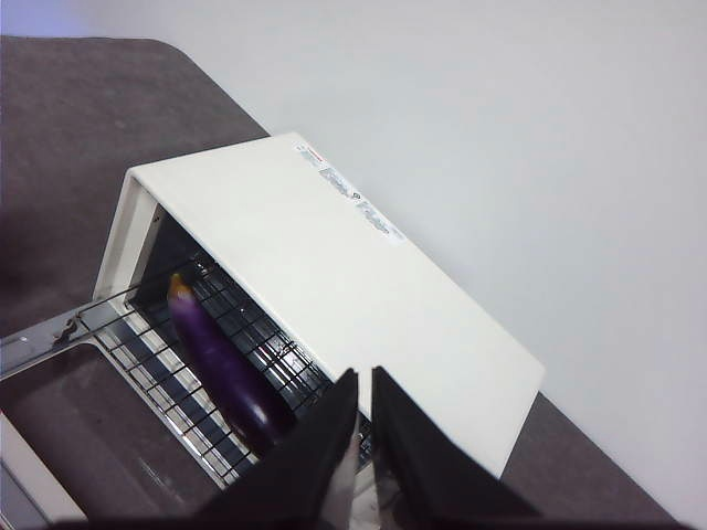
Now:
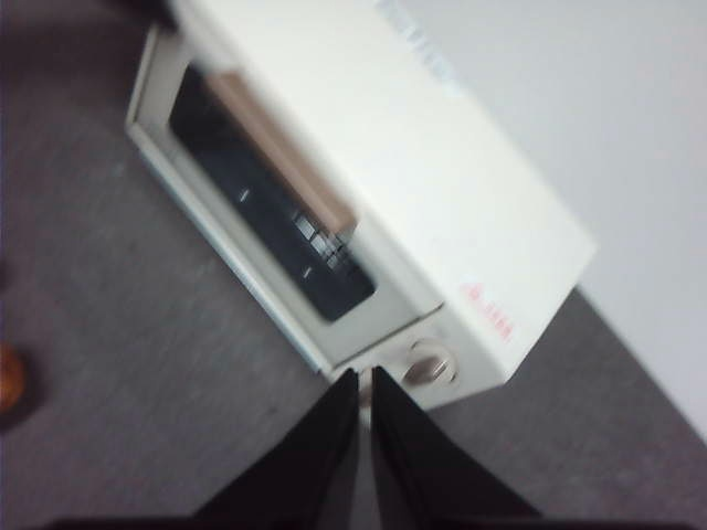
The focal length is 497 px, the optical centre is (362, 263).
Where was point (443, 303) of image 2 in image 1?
hidden
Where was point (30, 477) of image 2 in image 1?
out of view
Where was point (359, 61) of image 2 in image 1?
[308, 233]
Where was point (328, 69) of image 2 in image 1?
[280, 245]
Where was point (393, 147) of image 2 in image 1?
[345, 308]
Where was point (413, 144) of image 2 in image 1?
[363, 301]
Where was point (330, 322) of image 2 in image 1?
hidden
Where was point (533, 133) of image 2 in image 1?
[479, 260]
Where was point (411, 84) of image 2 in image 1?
[357, 245]
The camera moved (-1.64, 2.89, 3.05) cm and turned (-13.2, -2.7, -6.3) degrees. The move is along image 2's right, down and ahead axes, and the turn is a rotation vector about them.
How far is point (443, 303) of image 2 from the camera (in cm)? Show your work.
In image 1: hidden, so can't triangulate
Depth by eye: about 32.3 cm
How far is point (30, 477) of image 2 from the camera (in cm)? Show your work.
In image 1: out of view, so can't triangulate
Depth by eye: about 33.0 cm
